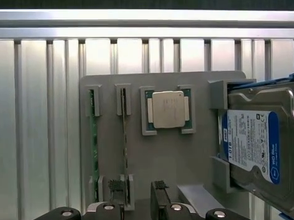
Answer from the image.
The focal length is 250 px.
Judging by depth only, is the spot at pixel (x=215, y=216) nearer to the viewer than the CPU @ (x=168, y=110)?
Yes
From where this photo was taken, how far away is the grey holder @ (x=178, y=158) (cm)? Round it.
31 cm
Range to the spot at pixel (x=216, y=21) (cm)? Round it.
32 cm
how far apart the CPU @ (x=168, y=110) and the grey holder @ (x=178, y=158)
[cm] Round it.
6 cm
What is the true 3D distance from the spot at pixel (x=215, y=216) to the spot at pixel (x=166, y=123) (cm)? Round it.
19 cm
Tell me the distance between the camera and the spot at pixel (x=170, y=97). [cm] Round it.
29 cm
